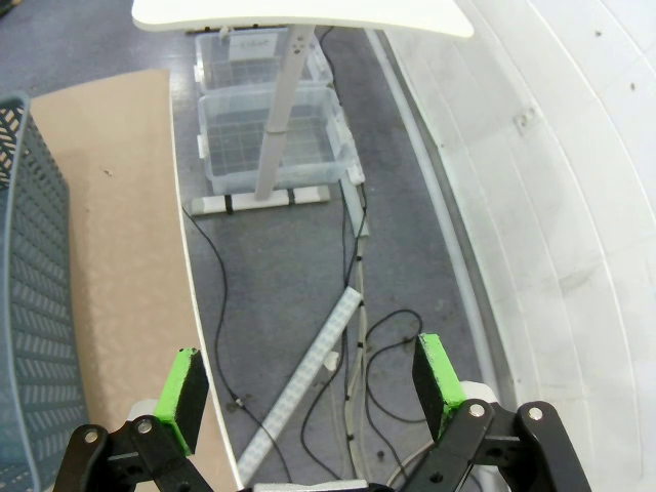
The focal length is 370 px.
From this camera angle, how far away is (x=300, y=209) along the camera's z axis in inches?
53.46

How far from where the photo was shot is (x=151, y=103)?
0.366 meters

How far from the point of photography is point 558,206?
980 mm

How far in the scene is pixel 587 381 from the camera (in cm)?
90.9

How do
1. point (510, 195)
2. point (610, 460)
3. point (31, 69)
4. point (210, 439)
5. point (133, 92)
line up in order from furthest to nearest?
point (31, 69)
point (510, 195)
point (610, 460)
point (133, 92)
point (210, 439)

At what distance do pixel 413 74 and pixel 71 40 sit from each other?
176.0cm

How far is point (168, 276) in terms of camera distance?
31.6 cm

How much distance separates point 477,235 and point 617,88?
31.06 inches

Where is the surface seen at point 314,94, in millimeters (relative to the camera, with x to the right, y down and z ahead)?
(-54, -649, 1407)

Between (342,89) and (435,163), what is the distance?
1.770ft

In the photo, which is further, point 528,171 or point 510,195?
point 510,195

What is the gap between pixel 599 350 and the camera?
2.858 ft

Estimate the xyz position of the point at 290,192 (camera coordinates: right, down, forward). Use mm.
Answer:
(-136, -236, 1355)

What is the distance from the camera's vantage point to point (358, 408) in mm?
1180

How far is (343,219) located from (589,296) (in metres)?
0.893

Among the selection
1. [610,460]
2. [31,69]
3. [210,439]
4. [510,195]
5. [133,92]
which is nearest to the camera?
[210,439]

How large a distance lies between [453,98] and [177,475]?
1.548 meters

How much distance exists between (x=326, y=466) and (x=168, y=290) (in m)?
1.029

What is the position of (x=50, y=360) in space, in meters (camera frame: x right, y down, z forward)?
(-0.206, 0.077, 0.216)

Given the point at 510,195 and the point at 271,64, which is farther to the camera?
the point at 271,64

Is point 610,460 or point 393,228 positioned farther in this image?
point 393,228

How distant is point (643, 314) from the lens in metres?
0.721

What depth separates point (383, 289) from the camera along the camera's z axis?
1.333 m
